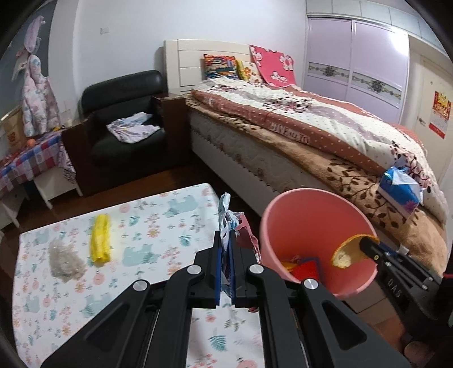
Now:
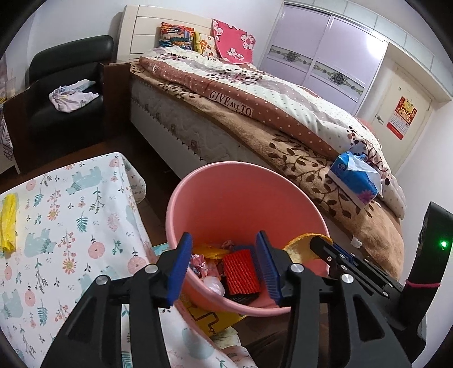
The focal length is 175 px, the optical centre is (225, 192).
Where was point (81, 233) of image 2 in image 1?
[185, 247]
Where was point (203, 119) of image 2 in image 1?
[267, 149]
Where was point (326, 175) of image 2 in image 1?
[376, 192]
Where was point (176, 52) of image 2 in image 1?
[225, 83]
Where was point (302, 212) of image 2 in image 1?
[357, 225]
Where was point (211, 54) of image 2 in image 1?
[257, 80]
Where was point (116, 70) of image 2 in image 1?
[173, 104]
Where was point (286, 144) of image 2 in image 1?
[341, 167]
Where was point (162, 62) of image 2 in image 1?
[216, 95]
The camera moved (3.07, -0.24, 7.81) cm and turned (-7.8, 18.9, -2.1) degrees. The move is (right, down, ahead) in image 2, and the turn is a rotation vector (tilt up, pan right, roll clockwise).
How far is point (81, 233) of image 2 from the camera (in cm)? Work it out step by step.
In image 1: (185, 247)
Lens distortion: too large to triangulate
Depth ≈ 15.7 cm
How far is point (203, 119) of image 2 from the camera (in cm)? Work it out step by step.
In image 1: (267, 149)
Lens distortion: too large to triangulate
Depth ≈ 56.4 cm
